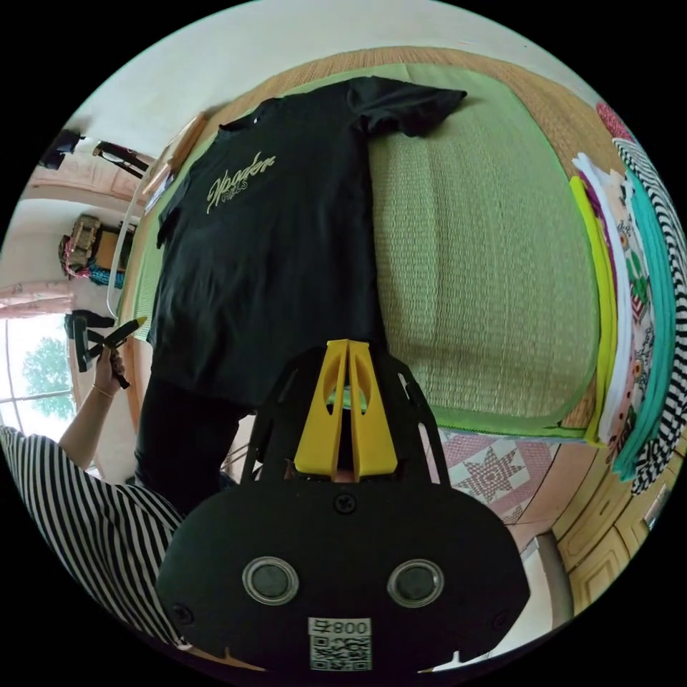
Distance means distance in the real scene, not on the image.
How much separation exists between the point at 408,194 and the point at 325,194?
0.490 ft

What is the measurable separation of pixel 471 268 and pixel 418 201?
0.449ft

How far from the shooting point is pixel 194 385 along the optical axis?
0.404m

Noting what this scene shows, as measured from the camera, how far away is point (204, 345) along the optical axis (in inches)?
15.68

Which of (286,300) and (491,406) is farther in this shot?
(286,300)

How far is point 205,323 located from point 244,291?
0.478 feet

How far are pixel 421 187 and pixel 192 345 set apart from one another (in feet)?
1.959

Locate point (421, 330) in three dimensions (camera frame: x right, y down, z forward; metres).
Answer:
(0.105, -0.027, 0.266)

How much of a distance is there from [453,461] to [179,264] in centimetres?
161.0

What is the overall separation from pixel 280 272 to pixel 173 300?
1.426 feet

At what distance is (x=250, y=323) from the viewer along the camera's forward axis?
0.359 m

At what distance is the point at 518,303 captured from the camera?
215mm

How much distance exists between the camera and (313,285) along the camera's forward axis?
31.4cm

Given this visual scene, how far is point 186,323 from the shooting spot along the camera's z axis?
1.441ft

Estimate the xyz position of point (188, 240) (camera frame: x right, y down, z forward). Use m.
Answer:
(-0.502, -0.353, 0.465)

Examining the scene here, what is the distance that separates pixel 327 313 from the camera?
307 millimetres

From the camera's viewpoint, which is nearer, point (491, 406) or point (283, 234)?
point (491, 406)

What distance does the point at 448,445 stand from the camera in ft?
3.288

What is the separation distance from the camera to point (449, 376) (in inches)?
10.00

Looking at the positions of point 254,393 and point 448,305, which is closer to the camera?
point 448,305

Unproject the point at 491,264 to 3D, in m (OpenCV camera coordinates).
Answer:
(0.208, -0.122, 0.225)
